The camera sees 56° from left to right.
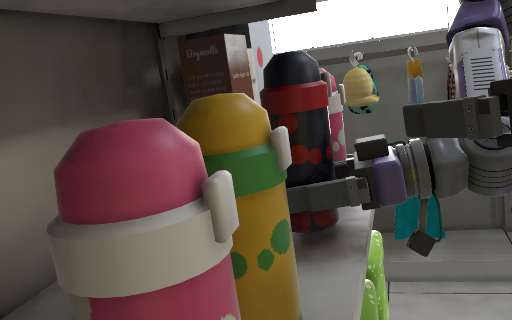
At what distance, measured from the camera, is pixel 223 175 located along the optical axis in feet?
0.68

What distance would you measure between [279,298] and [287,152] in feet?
0.33

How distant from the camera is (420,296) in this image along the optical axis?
2.03 m

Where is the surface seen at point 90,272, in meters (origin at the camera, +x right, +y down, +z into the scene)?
(-0.064, 0.044, 0.184)

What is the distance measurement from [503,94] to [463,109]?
0.03 m

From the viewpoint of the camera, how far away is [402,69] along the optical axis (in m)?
2.31

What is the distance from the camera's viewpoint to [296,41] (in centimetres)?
797.6

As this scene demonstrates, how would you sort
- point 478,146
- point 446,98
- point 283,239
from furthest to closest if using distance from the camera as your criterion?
point 446,98
point 478,146
point 283,239

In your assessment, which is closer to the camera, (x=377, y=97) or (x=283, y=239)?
(x=283, y=239)

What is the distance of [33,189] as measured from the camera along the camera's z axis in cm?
55.9

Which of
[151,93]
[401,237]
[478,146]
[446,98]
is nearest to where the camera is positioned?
[478,146]

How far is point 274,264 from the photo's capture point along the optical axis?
1.055ft

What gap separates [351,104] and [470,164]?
1496 millimetres

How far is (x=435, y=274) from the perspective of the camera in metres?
2.12

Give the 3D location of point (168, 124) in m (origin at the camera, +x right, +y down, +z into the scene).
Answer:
(-0.039, -0.016, 0.210)

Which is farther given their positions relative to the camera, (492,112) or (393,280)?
(393,280)

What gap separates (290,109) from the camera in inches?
20.80

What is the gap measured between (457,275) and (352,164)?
5.734 ft

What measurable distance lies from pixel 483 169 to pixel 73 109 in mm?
510

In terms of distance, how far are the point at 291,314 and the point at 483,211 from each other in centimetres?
230.2

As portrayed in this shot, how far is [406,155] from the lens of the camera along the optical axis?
20.99 inches

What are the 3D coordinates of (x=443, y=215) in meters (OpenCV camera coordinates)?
(0.948, 0.281, 2.411)
